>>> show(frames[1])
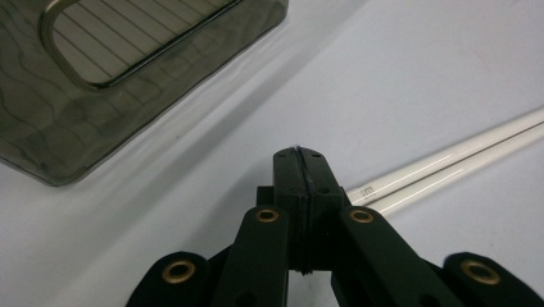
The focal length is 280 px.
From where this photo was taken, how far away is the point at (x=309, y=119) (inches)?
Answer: 5.4 inches.
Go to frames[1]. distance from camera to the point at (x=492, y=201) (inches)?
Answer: 4.9 inches.
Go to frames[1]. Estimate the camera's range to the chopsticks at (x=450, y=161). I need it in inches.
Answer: 5.2 inches.
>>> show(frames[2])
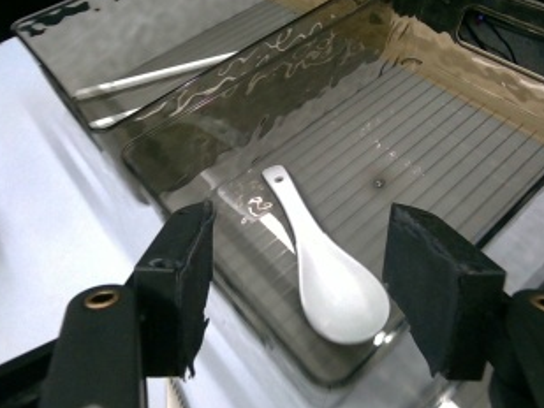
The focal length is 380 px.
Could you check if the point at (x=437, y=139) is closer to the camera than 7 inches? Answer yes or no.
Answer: No.
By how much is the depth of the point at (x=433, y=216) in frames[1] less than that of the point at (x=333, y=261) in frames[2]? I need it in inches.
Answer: 3.8 inches.
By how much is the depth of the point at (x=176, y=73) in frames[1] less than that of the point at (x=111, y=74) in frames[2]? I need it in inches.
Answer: 8.8 inches.
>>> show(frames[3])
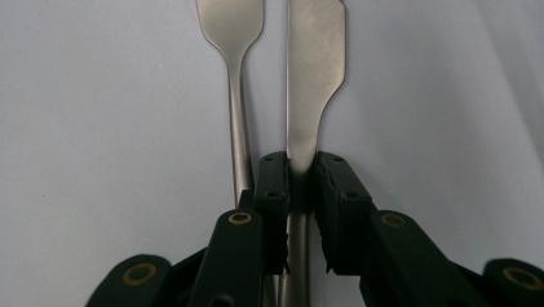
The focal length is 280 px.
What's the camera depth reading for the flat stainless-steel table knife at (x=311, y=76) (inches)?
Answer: 4.0 inches.
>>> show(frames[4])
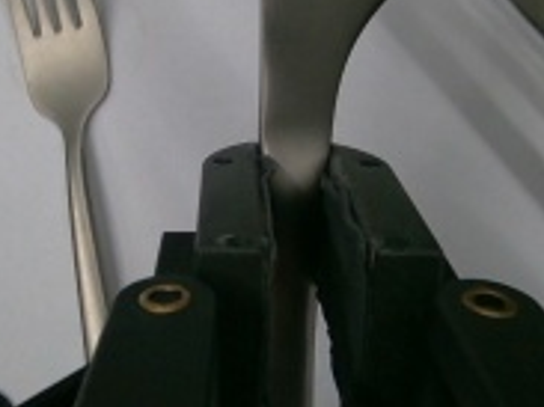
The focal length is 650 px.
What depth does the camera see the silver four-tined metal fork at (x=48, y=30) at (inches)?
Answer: 6.8 inches.
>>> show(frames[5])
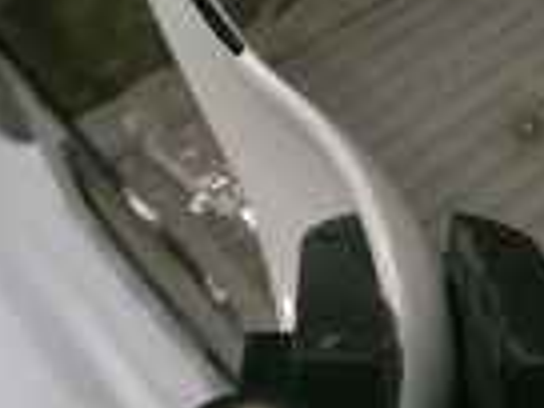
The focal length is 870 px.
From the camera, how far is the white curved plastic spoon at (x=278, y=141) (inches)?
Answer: 4.3 inches.
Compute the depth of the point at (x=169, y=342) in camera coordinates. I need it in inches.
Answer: 9.4 inches.
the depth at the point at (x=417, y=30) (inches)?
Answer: 11.7 inches.
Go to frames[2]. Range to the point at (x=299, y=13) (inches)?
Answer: 15.3 inches.
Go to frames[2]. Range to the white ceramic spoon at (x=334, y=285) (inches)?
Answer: 8.1 inches.
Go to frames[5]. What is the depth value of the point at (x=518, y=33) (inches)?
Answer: 11.6 inches.
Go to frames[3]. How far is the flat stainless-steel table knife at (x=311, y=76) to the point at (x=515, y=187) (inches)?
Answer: 3.5 inches.
